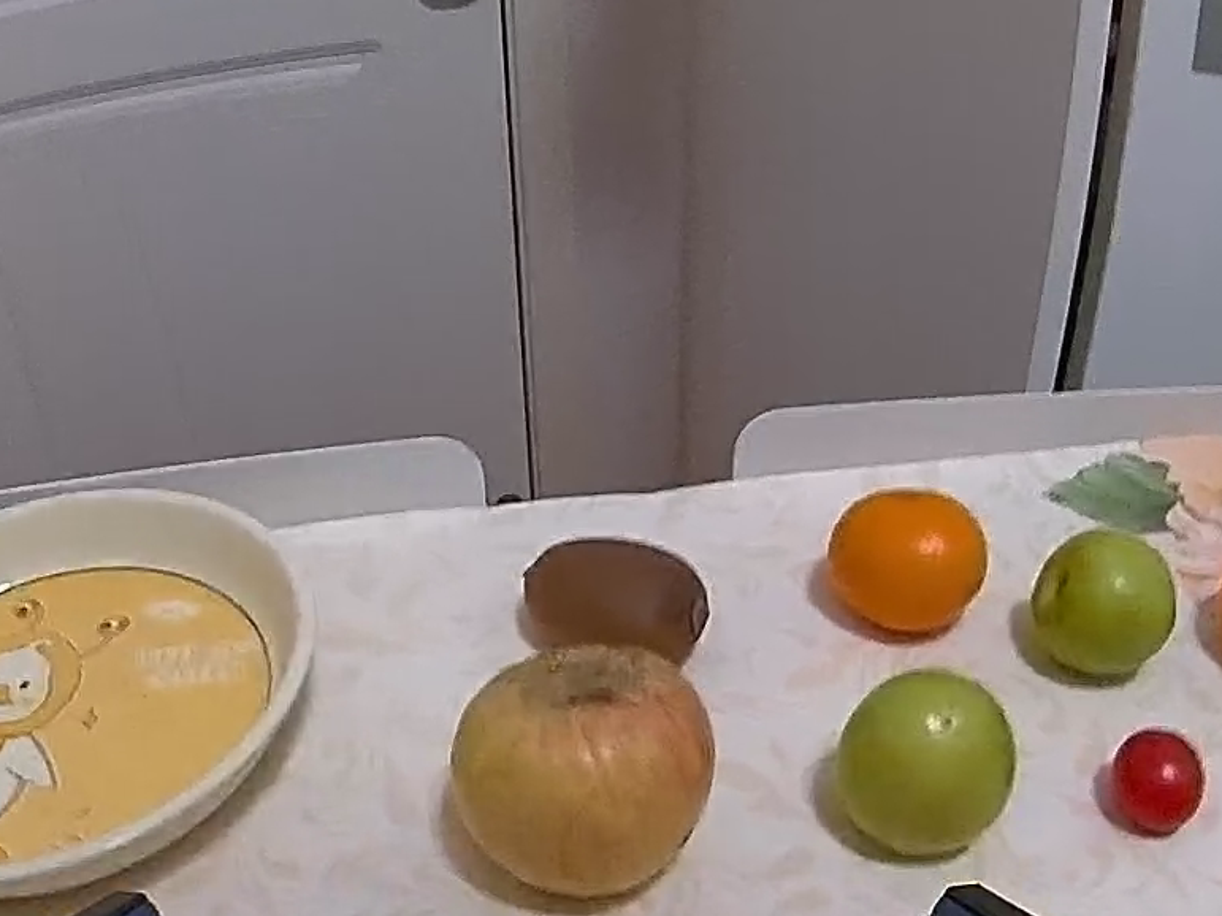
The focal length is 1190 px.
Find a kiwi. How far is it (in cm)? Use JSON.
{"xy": [615, 601], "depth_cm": 40.1}
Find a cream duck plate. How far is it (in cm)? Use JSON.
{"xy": [42, 669], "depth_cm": 41.8}
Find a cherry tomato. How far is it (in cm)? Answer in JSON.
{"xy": [1154, 783], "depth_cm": 33.5}
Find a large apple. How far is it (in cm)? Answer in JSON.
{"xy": [584, 772], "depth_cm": 30.3}
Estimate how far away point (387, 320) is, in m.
1.354
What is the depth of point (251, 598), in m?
0.432
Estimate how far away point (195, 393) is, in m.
1.381
